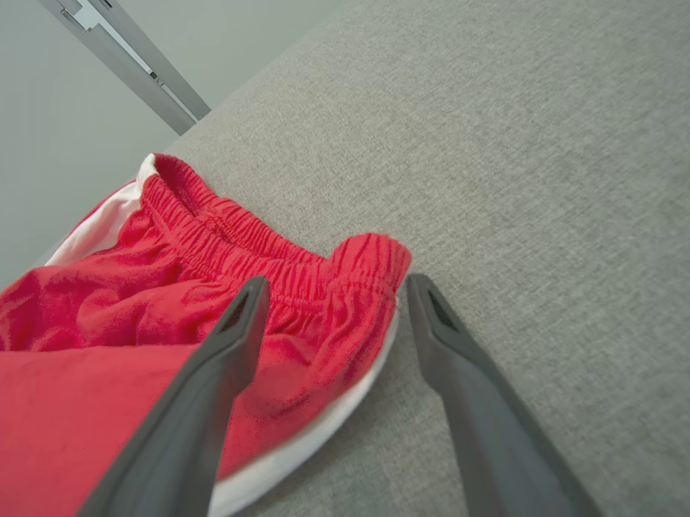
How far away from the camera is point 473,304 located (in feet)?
0.373

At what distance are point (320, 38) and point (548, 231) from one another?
25.8 centimetres

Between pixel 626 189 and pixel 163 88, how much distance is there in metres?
0.647

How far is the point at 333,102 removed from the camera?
0.688ft

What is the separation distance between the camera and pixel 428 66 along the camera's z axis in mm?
186

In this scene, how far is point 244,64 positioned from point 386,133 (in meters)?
0.526

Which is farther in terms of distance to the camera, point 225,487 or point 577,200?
point 577,200

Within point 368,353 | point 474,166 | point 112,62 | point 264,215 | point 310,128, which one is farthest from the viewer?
point 112,62

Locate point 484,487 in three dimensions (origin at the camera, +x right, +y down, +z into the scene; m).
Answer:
(0.024, 0.039, 0.062)

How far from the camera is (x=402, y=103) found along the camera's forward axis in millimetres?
178

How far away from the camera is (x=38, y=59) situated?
47.4 cm

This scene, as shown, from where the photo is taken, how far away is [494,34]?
0.176m

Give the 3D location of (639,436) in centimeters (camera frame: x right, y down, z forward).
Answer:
(6.9, 4.2, 8.4)

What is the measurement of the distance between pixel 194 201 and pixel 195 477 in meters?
0.162

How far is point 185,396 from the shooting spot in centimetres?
6.8

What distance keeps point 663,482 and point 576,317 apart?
41 millimetres

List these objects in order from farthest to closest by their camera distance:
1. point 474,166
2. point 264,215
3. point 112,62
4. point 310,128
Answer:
1. point 112,62
2. point 310,128
3. point 264,215
4. point 474,166

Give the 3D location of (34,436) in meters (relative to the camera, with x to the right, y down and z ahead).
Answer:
(-0.111, 0.064, 0.117)

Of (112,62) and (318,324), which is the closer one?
(318,324)

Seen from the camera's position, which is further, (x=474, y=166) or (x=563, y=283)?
(x=474, y=166)

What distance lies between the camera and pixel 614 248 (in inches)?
4.12

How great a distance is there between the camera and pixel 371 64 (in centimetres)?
21.5

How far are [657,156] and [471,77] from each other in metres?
0.084
